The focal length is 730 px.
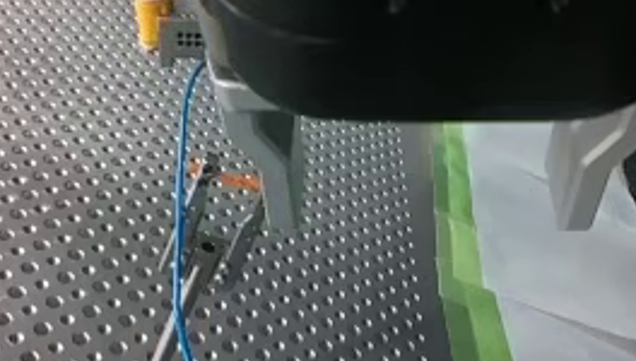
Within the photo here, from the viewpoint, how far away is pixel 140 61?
0.65 meters

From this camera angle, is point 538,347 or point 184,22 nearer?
point 184,22

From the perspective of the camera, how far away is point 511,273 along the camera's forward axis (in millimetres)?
611

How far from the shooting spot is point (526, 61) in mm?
93

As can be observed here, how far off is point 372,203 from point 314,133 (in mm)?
95

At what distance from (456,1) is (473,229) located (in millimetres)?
570

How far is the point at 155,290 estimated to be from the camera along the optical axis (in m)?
0.46

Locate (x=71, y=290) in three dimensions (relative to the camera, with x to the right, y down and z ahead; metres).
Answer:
(-0.139, 0.062, 0.429)

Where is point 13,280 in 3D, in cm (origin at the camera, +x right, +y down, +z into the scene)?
(-16.8, 5.5, 42.1)

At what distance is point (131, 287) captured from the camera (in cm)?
44.6

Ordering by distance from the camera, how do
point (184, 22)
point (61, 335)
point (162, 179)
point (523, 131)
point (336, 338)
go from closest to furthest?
1. point (184, 22)
2. point (61, 335)
3. point (336, 338)
4. point (162, 179)
5. point (523, 131)

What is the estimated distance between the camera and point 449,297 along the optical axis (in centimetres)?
55.0

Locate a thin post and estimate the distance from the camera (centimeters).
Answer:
[169,335], 34.2 centimeters

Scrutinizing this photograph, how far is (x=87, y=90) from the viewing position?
0.59 m

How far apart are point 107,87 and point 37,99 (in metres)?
0.06

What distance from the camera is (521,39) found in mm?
91

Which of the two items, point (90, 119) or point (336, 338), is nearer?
point (336, 338)

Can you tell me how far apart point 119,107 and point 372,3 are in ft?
1.72
